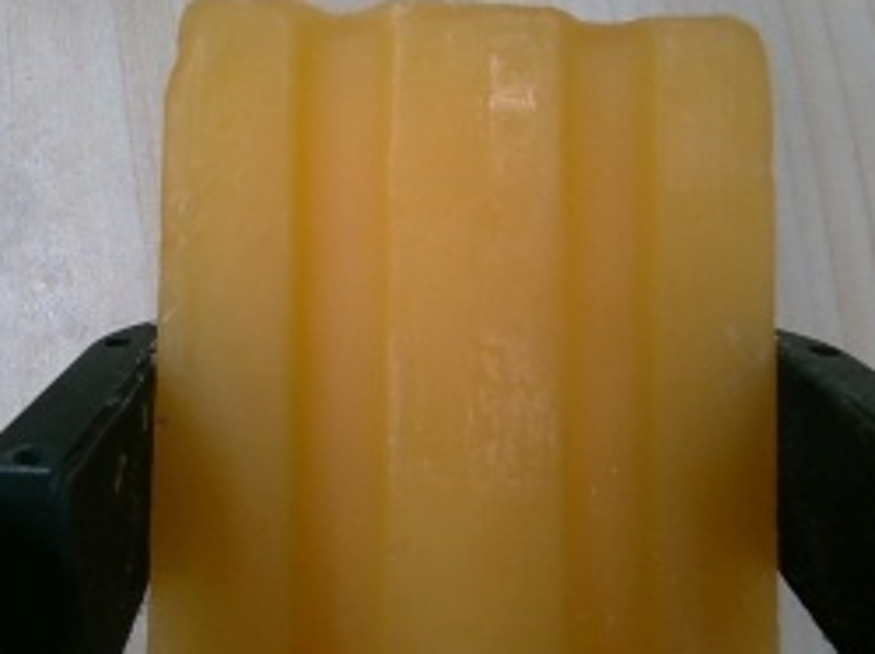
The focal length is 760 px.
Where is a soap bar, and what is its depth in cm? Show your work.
Location: (460, 543)
Edges: (159, 363), (771, 363)
Apparent size = 771 − 159 = 612 px
True size ≈ 6.4 cm
Depth = focal length × true size ÷ apparent size = 760 × 6.4 ÷ 612 = 7.9 cm
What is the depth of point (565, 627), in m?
0.08
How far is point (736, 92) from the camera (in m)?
0.08
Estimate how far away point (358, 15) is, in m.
0.08
